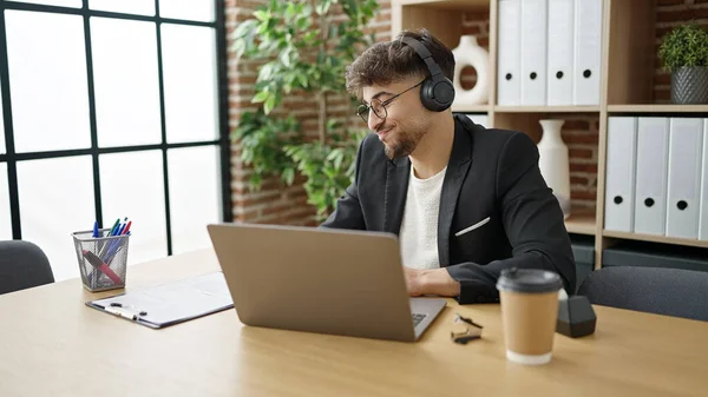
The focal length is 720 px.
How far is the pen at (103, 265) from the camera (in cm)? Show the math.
Edges: (82, 250), (123, 284)
True span across the line of sight ≈ 11.6 cm
Span in the image = √((123 − 82)² + (284 − 250)²) = 53 px
Distance from the camera = focal length × true span / span in the image = 720 × 11.6 / 53 = 157.6 cm
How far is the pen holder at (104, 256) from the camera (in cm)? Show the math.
Edges: (100, 228), (100, 291)
True span across the line of sight ≈ 13.8 cm
Span in the image = 291 − 228 = 63 px
Distance from the camera = focal length × true span / span in the image = 720 × 13.8 / 63 = 157.7 cm
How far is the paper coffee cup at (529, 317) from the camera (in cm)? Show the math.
Edges: (529, 269), (529, 365)
True span across the line of sight ≈ 14.2 cm
Span in the image = 365 − 269 = 96 px
Distance from the camera = focal length × true span / span in the image = 720 × 14.2 / 96 = 106.5 cm
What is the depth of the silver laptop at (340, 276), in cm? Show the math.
Edges: (223, 277), (444, 300)
True span across the line of sight ≈ 36.7 cm
Span in the image = √((444 − 223)² + (300 − 277)²) = 222 px
Distance from the camera = focal length × true span / span in the image = 720 × 36.7 / 222 = 119.0 cm
